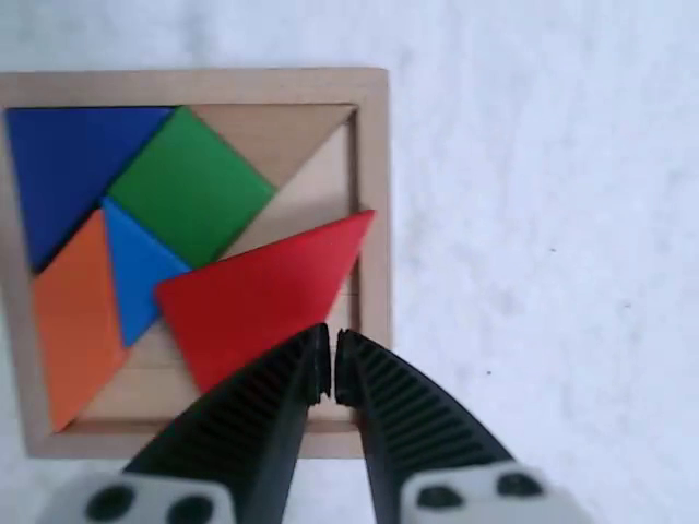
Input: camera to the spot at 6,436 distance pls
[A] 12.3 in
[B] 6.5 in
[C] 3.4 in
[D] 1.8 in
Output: [B]
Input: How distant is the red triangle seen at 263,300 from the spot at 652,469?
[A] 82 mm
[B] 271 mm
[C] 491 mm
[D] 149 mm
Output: [D]
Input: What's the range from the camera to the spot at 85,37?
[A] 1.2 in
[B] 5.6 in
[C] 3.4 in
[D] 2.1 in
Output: [B]
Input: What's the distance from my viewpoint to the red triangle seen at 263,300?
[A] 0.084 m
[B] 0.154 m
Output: [B]
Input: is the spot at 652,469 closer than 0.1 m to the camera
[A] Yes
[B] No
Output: [B]
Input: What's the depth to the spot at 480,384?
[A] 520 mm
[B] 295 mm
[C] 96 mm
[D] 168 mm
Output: [D]
